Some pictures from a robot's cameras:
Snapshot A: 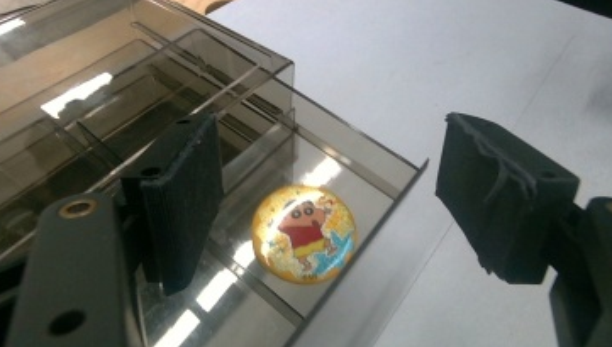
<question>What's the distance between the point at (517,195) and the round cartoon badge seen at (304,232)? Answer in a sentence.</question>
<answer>The distance is about 0.088 m.</answer>
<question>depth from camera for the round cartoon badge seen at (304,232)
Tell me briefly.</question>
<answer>Around 0.152 m.</answer>
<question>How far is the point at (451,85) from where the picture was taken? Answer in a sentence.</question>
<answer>I'd say 0.324 m.</answer>
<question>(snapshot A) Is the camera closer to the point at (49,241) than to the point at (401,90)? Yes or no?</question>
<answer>Yes.</answer>
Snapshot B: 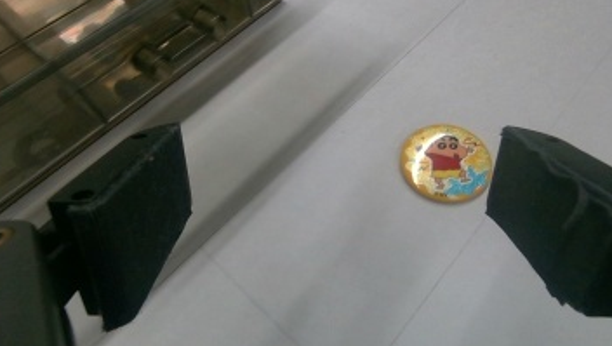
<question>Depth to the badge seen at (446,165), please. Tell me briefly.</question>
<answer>0.183 m or so.</answer>
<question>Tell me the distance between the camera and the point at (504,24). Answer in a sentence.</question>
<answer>Its depth is about 0.239 m.</answer>
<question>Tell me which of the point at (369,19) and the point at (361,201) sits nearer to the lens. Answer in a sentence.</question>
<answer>The point at (361,201) is closer.</answer>
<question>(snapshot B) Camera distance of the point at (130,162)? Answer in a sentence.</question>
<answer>It's roughly 0.078 m from the lens.</answer>
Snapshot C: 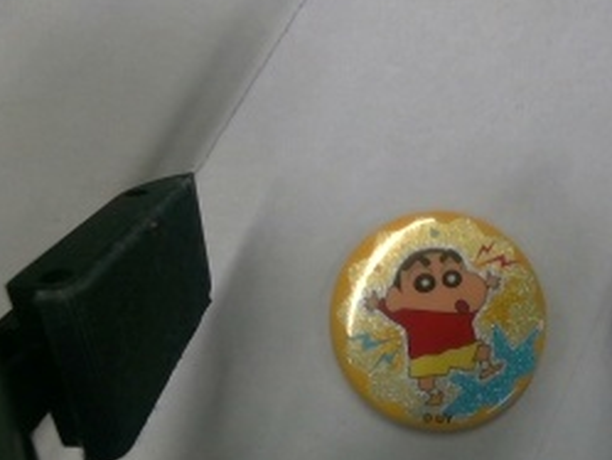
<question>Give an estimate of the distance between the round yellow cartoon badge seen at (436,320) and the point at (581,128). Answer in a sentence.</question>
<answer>The distance is about 0.057 m.</answer>
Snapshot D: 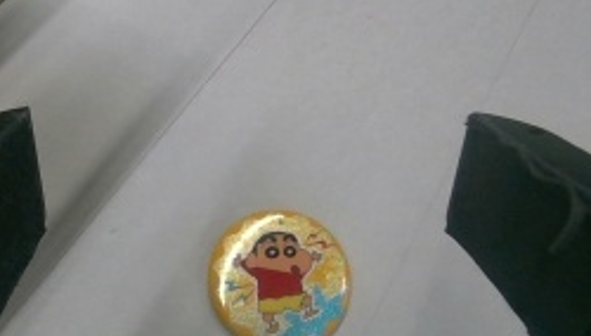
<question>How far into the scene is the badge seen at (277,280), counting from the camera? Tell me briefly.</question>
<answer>Close to 0.156 m.</answer>
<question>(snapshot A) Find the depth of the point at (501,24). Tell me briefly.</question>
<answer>Around 0.386 m.</answer>
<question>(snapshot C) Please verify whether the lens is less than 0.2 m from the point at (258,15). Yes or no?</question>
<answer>Yes.</answer>
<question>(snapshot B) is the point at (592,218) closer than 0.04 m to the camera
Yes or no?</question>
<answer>No.</answer>
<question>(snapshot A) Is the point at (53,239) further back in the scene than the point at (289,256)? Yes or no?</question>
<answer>No.</answer>
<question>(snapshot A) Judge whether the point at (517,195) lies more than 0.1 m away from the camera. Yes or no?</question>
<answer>No.</answer>
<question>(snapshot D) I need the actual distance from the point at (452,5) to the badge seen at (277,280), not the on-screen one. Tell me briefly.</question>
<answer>Roughly 0.145 m.</answer>
